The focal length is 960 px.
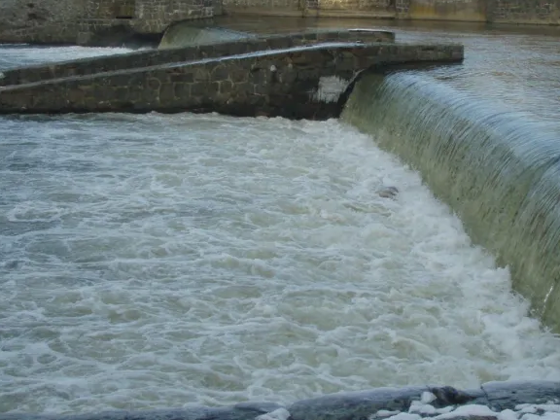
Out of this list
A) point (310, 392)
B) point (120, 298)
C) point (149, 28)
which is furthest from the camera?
point (149, 28)

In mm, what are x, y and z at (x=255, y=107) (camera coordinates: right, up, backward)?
(-394, 1645, -15332)

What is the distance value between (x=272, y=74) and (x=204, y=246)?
704cm

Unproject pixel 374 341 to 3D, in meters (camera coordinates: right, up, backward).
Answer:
(0.66, -0.91, -6.61)

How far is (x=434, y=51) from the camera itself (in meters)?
16.1

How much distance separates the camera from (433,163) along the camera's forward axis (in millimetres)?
10604

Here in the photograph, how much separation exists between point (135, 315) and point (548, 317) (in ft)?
9.70

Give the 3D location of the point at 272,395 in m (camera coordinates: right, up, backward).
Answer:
(-0.04, -1.10, -5.74)

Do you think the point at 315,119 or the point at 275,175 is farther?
the point at 315,119

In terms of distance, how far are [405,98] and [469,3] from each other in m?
20.3

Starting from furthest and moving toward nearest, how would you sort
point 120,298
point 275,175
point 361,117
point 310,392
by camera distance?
point 361,117 > point 275,175 > point 120,298 > point 310,392

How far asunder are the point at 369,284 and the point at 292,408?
3.74 meters

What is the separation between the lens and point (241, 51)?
60.1 feet

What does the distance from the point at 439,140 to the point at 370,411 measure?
6.92 metres

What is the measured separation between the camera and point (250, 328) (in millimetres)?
6792

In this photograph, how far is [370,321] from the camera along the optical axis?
22.9 feet

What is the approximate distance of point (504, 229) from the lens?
814 cm

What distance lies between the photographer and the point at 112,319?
22.8 ft

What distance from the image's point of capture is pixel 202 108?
15282 millimetres

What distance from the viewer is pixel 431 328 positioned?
688 cm

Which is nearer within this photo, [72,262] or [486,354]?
[486,354]

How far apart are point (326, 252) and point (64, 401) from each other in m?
3.42

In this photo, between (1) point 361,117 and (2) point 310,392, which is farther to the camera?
(1) point 361,117
